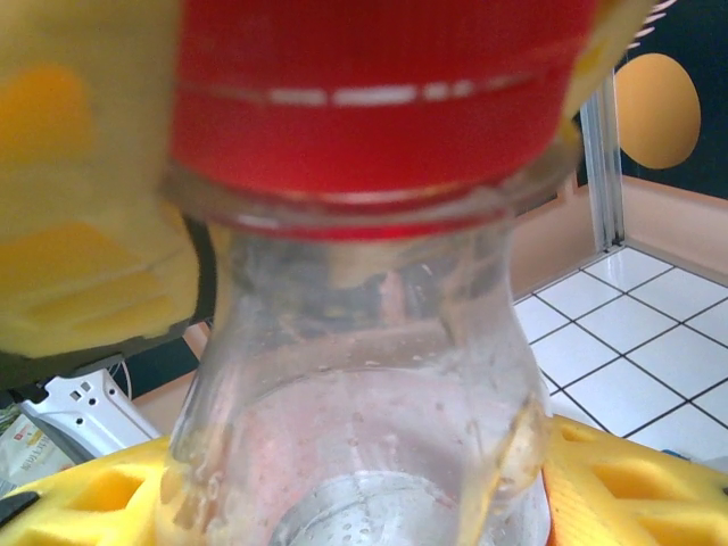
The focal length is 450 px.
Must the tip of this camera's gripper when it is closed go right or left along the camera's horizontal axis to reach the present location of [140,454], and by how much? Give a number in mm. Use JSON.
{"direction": "left", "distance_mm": 40}

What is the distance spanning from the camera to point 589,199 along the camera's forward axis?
0.846 meters

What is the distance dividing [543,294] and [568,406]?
0.822ft

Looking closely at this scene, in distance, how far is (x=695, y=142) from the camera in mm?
642

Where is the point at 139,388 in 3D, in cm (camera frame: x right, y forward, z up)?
(-36.8, 73.2, -18.1)

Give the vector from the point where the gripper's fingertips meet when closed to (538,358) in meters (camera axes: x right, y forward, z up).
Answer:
(0.258, 0.572, -0.086)

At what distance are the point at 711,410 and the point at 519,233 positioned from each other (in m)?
0.411

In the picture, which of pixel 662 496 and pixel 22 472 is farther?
pixel 22 472

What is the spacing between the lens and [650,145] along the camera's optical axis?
2.347 feet

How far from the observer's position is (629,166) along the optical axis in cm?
77.6

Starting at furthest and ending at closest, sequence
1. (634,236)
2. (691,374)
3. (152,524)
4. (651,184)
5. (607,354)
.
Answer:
1. (634,236)
2. (651,184)
3. (607,354)
4. (691,374)
5. (152,524)

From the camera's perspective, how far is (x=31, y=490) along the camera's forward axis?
6.6cm

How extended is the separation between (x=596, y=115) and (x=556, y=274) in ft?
0.923

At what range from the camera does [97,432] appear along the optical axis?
0.413 meters

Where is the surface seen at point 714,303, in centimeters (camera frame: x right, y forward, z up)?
(50.1, 63.4, -3.6)

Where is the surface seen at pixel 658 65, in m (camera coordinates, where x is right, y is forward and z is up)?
(0.425, 0.643, 0.307)

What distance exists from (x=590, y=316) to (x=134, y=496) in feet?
2.440

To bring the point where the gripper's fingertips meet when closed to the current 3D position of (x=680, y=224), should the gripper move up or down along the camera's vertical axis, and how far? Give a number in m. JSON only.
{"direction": "up", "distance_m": 0.121}

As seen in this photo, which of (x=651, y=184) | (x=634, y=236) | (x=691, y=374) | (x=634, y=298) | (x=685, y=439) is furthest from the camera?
(x=634, y=236)

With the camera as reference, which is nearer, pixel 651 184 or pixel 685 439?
pixel 685 439

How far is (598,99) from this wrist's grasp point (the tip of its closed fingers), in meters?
0.833

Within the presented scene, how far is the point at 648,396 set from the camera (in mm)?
550

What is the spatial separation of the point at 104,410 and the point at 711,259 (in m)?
0.853

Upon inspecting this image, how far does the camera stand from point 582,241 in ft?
2.876

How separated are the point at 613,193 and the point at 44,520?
0.937 metres

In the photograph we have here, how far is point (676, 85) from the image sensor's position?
24.84 inches

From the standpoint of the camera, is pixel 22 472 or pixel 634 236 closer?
pixel 22 472
